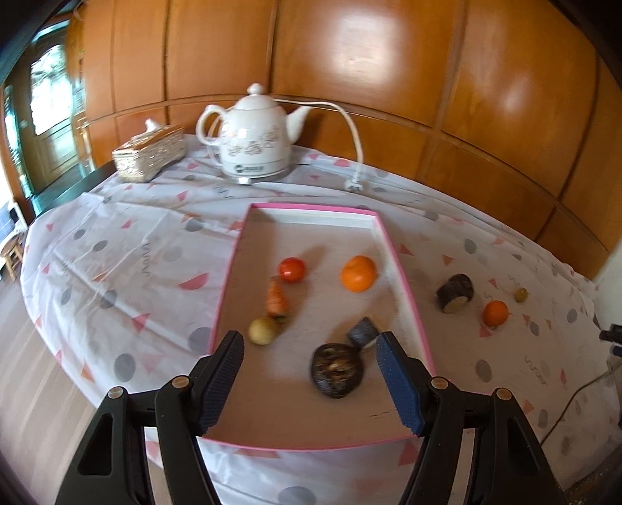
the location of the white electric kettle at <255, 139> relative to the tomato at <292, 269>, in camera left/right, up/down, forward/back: 7.7 centimetres to the left, 23.1 centimetres up and 11.9 centimetres forward
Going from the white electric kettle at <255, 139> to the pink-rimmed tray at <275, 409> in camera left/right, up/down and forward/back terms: 6.7 centimetres to the right, 34.5 centimetres down and 20.1 centimetres back.
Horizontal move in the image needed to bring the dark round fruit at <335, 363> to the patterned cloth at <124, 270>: left.
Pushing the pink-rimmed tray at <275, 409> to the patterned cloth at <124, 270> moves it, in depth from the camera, farther
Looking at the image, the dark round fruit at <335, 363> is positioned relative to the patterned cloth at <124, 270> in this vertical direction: down.
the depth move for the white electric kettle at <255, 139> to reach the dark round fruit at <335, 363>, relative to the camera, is closer
